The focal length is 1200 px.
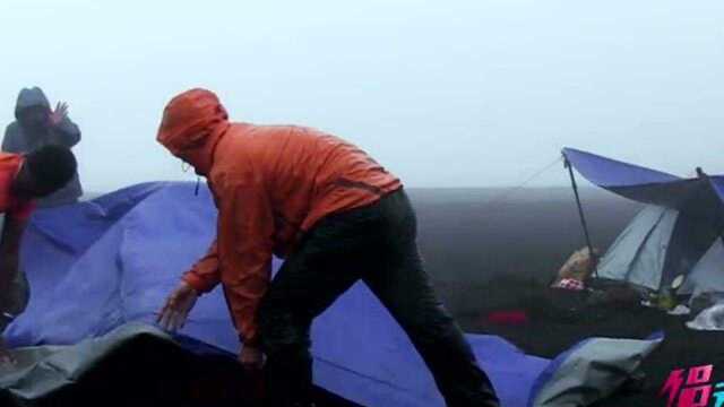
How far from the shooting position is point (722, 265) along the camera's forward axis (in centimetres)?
971

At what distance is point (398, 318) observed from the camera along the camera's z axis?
452 cm

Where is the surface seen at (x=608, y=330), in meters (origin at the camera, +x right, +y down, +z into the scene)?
(1.78, 0.92, 8.66)

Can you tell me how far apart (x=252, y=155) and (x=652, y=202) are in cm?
705

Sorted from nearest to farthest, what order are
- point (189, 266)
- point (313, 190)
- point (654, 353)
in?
1. point (313, 190)
2. point (189, 266)
3. point (654, 353)

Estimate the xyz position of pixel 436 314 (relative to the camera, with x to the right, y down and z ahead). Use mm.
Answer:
(278, 418, 4484)

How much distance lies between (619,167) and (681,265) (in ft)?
3.32

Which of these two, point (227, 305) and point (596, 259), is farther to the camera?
point (596, 259)

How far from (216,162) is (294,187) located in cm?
30

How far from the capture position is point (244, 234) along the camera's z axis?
4223 mm

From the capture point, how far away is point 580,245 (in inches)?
773

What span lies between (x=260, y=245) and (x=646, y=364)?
2.90m

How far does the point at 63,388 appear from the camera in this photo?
4.48 meters

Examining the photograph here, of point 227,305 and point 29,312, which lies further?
point 29,312

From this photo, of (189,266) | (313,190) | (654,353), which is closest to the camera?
(313,190)

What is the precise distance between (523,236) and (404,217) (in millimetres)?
21579

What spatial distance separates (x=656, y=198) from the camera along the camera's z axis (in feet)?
34.4

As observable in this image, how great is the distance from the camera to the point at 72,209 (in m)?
6.22

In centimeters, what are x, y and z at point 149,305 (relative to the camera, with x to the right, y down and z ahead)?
(-87, 42, 492)

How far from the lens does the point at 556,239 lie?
77.3 feet

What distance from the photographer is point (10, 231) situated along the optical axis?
4.90 meters

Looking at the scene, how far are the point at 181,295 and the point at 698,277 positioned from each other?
623 cm
